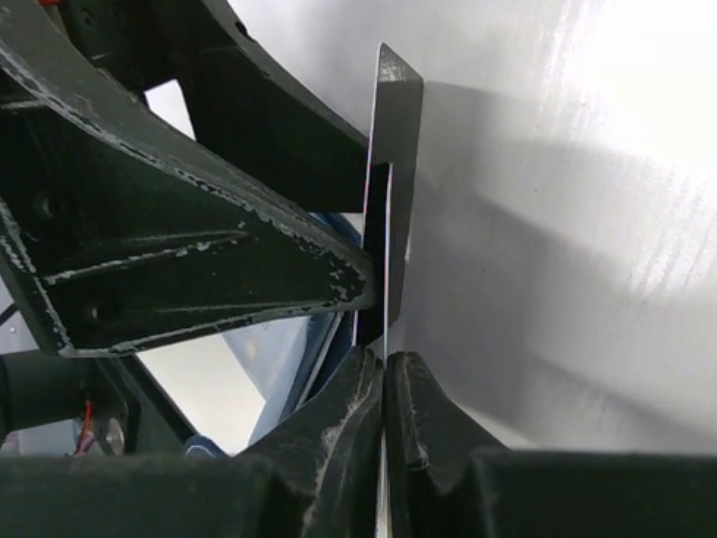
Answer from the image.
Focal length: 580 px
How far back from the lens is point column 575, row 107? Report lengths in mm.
roughly 162 millimeters
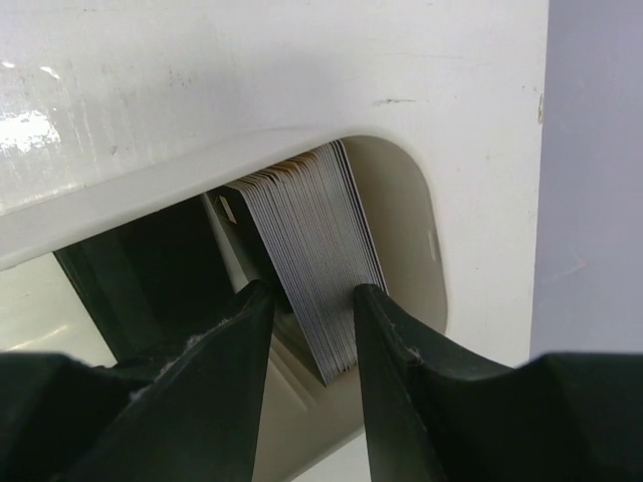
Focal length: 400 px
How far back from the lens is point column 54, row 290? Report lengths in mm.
roughly 151 millimeters
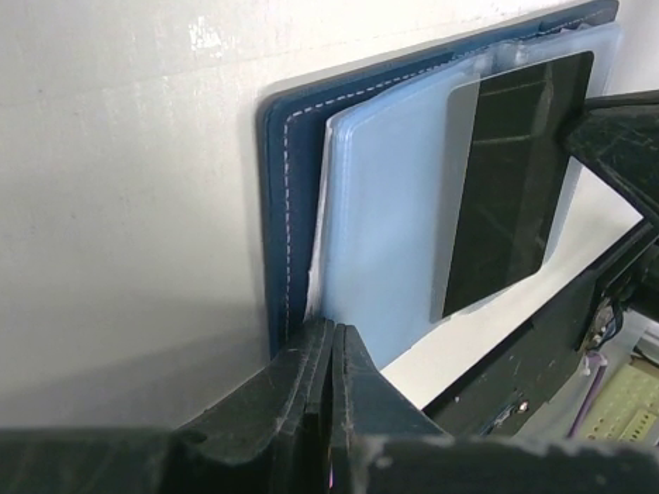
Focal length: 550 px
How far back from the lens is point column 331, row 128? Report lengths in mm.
roughly 115 millimeters
